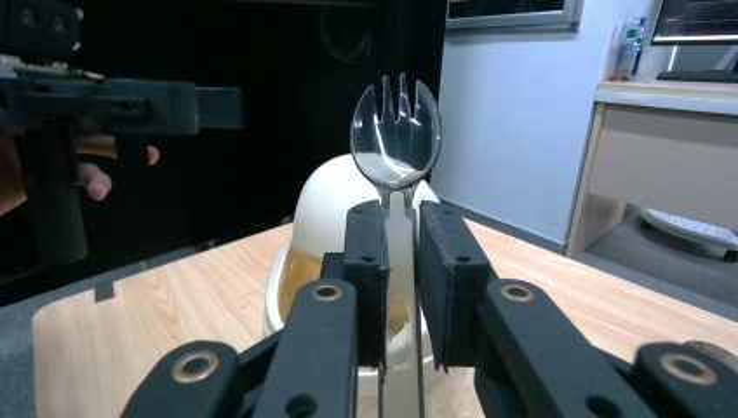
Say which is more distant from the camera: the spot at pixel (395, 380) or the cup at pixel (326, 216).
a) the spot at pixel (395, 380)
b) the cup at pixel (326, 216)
b

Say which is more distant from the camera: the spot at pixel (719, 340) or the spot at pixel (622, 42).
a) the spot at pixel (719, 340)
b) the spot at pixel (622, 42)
b

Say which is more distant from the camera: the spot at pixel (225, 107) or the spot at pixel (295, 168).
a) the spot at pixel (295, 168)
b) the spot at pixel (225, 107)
a

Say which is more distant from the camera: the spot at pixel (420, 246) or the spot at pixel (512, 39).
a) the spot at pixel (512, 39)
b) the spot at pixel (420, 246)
a

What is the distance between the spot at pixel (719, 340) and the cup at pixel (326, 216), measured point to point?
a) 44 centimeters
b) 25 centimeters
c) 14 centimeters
a

